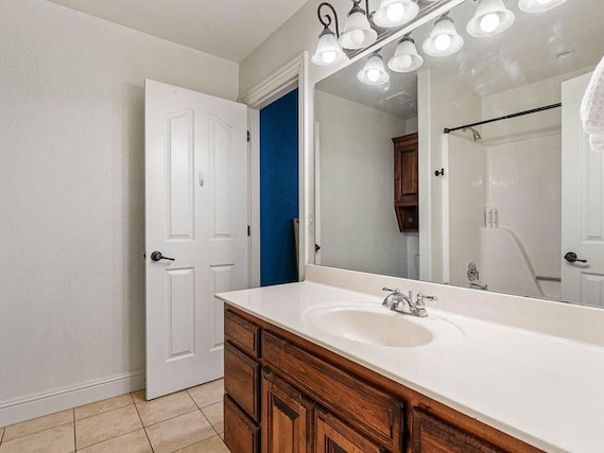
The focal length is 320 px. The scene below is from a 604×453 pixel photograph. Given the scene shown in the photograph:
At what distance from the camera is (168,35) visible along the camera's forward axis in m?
2.27

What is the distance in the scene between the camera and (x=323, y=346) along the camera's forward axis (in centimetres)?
89

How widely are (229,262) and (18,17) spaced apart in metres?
1.89

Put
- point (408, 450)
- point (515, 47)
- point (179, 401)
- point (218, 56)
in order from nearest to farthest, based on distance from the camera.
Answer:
point (408, 450) → point (515, 47) → point (179, 401) → point (218, 56)

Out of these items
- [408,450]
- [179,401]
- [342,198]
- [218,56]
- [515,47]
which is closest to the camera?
[408,450]

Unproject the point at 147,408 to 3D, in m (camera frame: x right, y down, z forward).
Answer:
(-0.94, 1.12, 2.00)

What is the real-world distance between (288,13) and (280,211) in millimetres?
1507

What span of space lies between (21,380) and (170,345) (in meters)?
0.78

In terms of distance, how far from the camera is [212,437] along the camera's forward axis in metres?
1.72

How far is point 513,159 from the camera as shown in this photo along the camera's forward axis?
3.36 ft

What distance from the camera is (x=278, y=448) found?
3.67ft

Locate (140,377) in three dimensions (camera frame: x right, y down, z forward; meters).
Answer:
(-1.10, 1.03, 2.25)

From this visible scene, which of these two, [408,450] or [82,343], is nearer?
[408,450]

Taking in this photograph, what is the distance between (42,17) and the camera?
196cm

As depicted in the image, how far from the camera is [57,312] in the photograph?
201 cm

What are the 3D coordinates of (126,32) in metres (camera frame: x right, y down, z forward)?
(-1.17, -1.30, 2.20)

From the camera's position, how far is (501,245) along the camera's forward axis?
3.45 feet

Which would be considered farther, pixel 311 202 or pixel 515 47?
pixel 311 202

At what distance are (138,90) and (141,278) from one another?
130 centimetres

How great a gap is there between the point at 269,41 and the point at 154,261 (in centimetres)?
169

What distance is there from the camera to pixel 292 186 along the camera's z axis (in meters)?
2.91

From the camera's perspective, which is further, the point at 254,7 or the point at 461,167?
the point at 254,7

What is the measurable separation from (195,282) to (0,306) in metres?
1.03
